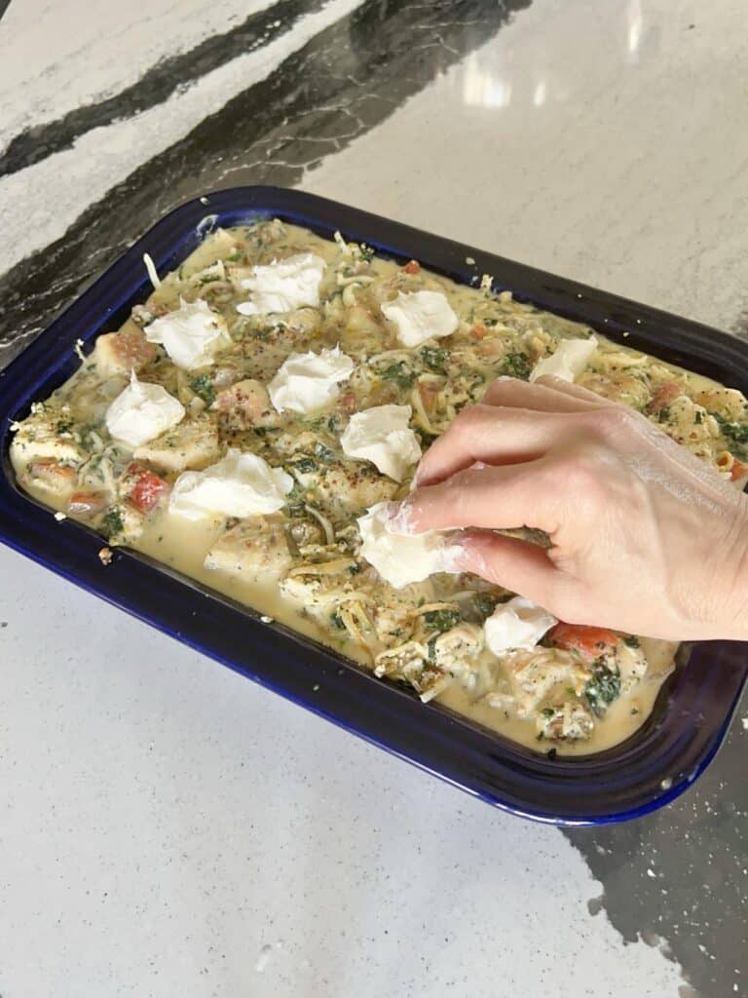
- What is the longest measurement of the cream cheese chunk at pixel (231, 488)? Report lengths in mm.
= 57
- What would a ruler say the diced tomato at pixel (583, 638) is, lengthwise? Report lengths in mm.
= 29
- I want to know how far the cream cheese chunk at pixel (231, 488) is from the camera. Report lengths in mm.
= 634
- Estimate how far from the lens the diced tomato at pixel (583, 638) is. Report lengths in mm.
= 593
